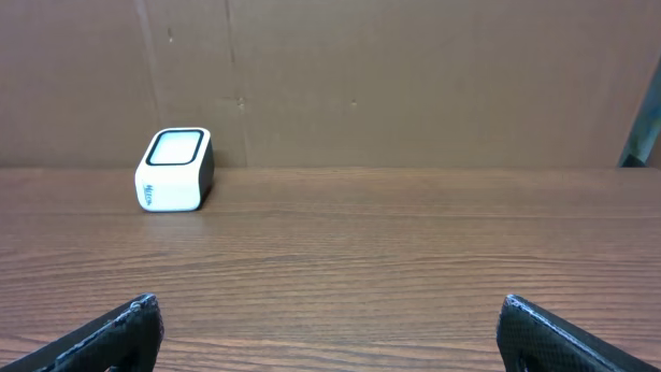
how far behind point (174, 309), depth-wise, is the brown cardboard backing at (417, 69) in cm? 23.0 cm
